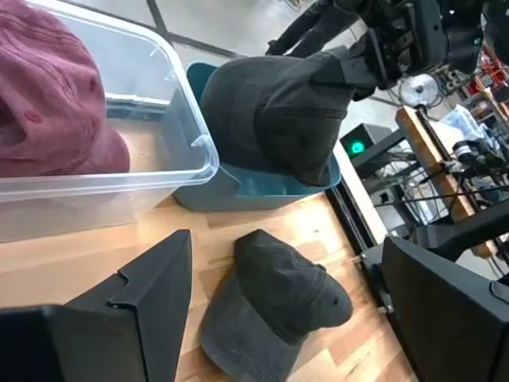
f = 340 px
If the robot picked up the cap at <20, 102> and set it down at the hat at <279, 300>, would the object move farther from the camera or closer to the camera? Farther
Should the gripper translate right or left in the image frame to increase separation from the teal bin at <211, 195>? Right
In this wrist-camera shot, is the cap at <20, 102> to the right or the left of the hat? Left
For the teal bin at <211, 195> to reach the hat, which vertical direction in the image does it need to move? Down
i need to know: does the cap at <20, 102> go farther from the camera or closer to the camera when it's moved to the teal bin at <211, 195>? Farther
Compared to the cap at <20, 102>, which way vertically is the teal bin at <211, 195> in the image, down or up? Down
